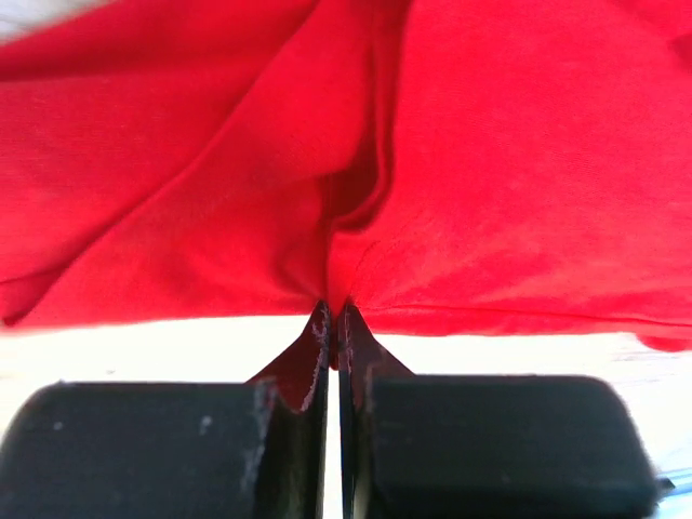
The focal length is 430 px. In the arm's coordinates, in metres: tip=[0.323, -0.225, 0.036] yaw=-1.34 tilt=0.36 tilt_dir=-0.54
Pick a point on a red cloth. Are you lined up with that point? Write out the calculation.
Red cloth: pixel (469, 167)
Spot straight below the gripper: (329, 293)
Offset right in the picture: about 0.050 m
Offset up in the picture: about 0.045 m
Picture right, in the arm's axes = (cos(yaw), sin(yaw)) = (cos(-1.34), sin(-1.34)) = (0.229, -0.973)
Picture up, in the arm's axes = (-sin(yaw), cos(yaw)) = (0.973, 0.229)
Move = offset right * picture right + offset up * picture up = 0.050 * (0.229, -0.973) + 0.045 * (0.973, 0.229) = (0.055, -0.038) m
Target = tip + move = (0.323, -0.225) + (0.055, -0.038) = (0.378, -0.263) m
Length of the move = sqrt(0.055^2 + (-0.038)^2) = 0.067 m
Lined up (within 0.02 m)? 0.067 >= 0.02, so no
